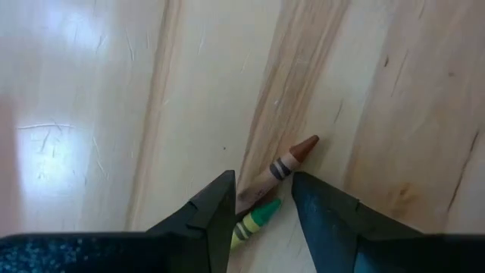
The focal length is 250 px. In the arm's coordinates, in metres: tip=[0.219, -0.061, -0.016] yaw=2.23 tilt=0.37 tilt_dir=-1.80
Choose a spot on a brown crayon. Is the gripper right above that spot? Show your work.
Brown crayon: pixel (284, 164)
Going straight down, the gripper lands at: (267, 181)
Offset right in the image ≈ 0.008 m
Offset up in the image ≈ 0.009 m
Image right, in the arm's axes = (cos(yaw), sin(yaw)) = (cos(2.23), sin(2.23)) = (-0.612, 0.790)
Image up, in the arm's axes = (-sin(yaw), cos(yaw)) = (-0.790, -0.612)
Move = offset right · image right + offset up · image up = 0.008 · (-0.612, 0.790) + 0.009 · (-0.790, -0.612) = (-0.012, 0.001) m
New position = tip + move = (0.219, -0.061) + (-0.012, 0.001) = (0.207, -0.060) m
Distance to move = √((-0.012)² + 0.001²) = 0.012 m
Lined up (within 0.02 m)? 0.012 < 0.02, so yes
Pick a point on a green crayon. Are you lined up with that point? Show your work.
Green crayon: pixel (256, 221)
Going straight down, the gripper lands at: (267, 181)
Offset right in the image ≈ -0.004 m
Offset up in the image ≈ -0.016 m
Image right, in the arm's axes = (cos(yaw), sin(yaw)) = (cos(2.23), sin(2.23)) = (-0.612, 0.790)
Image up, in the arm's axes = (-sin(yaw), cos(yaw)) = (-0.790, -0.612)
Move = offset right · image right + offset up · image up = -0.004 · (-0.612, 0.790) + (-0.016) · (-0.790, -0.612) = (0.015, 0.007) m
New position = tip + move = (0.219, -0.061) + (0.015, 0.007) = (0.234, -0.054) m
Distance to move = √(0.015² + 0.007²) = 0.017 m
Lined up (within 0.02 m)? 0.017 < 0.02, so yes
